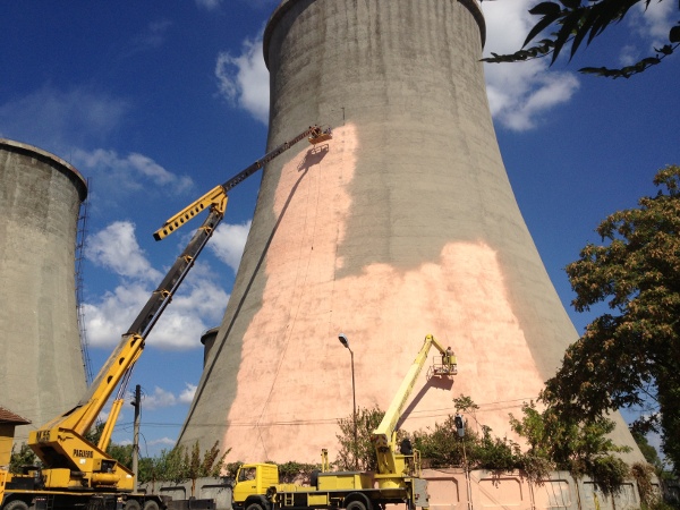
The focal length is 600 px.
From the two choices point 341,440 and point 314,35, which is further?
point 314,35

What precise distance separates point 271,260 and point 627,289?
12388 millimetres

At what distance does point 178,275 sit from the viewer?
63.7ft

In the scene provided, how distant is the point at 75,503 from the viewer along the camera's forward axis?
43.9 ft

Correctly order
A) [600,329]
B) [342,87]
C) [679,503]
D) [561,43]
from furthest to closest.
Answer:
[342,87] > [679,503] > [600,329] > [561,43]

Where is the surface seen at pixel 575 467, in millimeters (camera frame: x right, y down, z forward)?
(6099, 5511, 15547)

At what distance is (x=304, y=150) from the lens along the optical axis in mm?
22922

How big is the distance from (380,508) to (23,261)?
924 inches

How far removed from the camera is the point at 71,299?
105ft

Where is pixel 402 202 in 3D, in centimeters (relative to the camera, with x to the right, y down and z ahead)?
(209, -175, 1991)

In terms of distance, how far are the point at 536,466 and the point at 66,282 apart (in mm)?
25823

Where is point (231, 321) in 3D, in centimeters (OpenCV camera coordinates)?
(-388, 237, 2147)

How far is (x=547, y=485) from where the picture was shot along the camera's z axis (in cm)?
1512

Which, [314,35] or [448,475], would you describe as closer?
[448,475]

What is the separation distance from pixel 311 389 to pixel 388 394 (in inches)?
93.0

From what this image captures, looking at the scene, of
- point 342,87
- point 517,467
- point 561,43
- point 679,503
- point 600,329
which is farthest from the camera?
point 342,87

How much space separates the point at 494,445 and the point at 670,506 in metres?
5.58

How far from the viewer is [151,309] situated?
58.3ft

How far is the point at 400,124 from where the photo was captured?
2153 cm

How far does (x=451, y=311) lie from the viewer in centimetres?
1797

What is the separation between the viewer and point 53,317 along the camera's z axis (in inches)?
1177

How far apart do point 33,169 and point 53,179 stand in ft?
3.92

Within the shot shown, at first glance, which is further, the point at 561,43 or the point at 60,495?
the point at 60,495
